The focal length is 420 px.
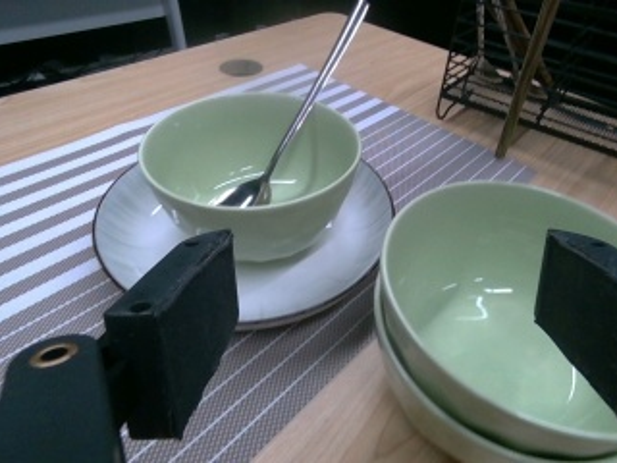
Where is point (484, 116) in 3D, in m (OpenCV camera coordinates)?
(0.185, -0.120, 0.423)

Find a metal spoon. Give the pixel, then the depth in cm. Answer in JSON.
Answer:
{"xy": [309, 107], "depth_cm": 27.3}

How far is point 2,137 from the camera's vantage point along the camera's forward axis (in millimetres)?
370

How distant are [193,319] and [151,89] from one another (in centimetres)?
42.1

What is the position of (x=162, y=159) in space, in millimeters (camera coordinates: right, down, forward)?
(-83, -42, 249)

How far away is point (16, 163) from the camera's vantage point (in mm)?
344

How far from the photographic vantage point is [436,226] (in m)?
0.20

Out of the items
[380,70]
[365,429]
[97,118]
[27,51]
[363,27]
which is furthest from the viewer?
[27,51]

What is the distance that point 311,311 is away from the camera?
0.21 meters

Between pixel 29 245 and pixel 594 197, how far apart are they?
0.42 m

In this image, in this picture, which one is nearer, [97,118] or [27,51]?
[97,118]

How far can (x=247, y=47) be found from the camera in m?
0.54

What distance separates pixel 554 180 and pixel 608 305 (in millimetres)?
319

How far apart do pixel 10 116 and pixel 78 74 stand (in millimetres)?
1741

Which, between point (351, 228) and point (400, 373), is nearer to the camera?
point (400, 373)

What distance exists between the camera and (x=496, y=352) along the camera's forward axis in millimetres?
201

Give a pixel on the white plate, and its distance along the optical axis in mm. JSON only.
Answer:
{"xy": [342, 261], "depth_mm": 260}

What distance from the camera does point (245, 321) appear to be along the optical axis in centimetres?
20.1

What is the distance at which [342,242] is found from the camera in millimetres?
273
